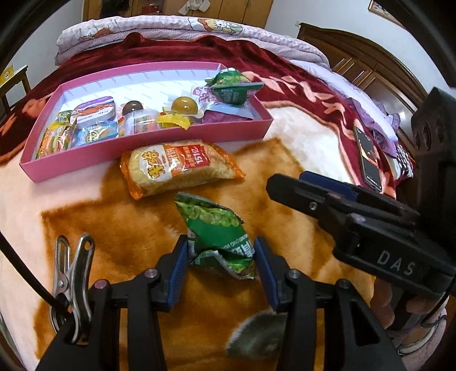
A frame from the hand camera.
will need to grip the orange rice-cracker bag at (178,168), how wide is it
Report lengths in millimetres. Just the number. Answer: 40
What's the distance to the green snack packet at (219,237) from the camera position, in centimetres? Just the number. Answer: 9.6
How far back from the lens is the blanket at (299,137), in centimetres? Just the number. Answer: 23.2
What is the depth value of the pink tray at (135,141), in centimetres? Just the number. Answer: 12.9
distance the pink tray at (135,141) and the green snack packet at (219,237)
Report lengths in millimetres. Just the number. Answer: 104
